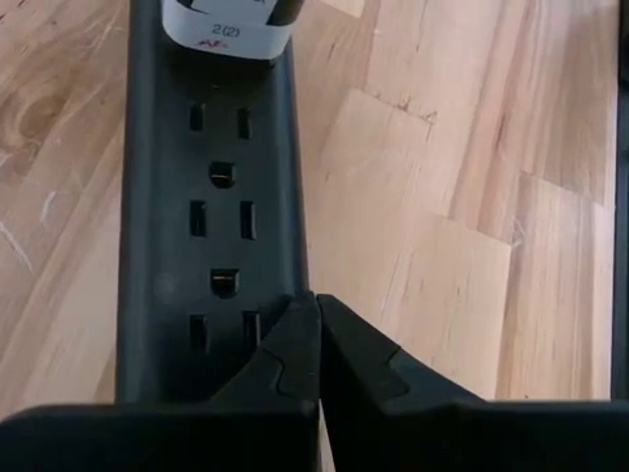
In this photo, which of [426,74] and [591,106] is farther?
[591,106]

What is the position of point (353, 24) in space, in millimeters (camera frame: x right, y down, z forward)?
(16, -90, 182)

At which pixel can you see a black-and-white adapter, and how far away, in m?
(228,24), 0.113 m

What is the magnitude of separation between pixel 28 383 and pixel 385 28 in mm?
188

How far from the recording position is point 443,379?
0.065m

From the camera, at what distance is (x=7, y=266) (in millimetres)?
115

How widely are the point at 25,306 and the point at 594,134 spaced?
25.2cm

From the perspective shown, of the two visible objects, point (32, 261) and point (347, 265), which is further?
point (347, 265)

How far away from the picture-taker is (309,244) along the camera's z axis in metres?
0.150

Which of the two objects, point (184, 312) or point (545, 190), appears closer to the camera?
point (184, 312)

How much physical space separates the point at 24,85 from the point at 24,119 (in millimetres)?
12

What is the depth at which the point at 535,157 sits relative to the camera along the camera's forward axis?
0.200 metres

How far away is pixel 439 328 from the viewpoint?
16.1 centimetres

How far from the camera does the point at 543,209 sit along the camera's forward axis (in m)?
0.194

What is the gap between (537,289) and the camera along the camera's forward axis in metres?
0.182

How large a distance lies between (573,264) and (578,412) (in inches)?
7.05

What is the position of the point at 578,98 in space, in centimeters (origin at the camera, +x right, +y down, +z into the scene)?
(13.0, -6.8, 22.1)

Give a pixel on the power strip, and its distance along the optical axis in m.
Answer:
[211,224], 0.109 m

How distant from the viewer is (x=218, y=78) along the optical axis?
0.403 ft
